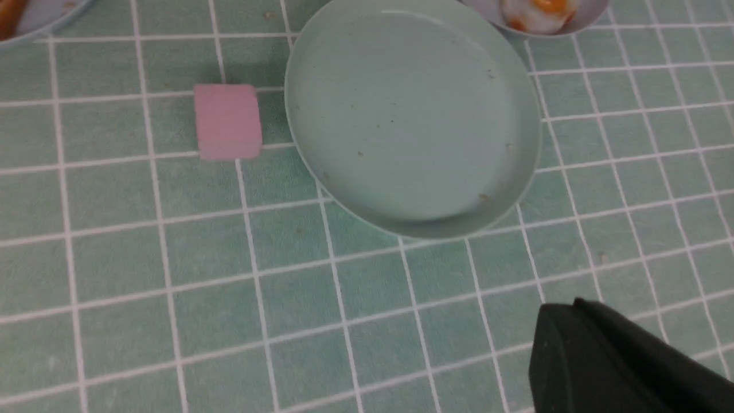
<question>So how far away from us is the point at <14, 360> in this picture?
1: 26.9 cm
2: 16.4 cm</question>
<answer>1</answer>
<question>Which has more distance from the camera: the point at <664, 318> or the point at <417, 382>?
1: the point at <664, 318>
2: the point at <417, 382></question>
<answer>1</answer>
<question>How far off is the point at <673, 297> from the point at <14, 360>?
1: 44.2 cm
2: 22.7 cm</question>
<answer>1</answer>
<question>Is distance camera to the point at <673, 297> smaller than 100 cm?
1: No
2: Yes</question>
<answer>2</answer>
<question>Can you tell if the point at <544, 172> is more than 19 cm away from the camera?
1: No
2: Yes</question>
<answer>2</answer>
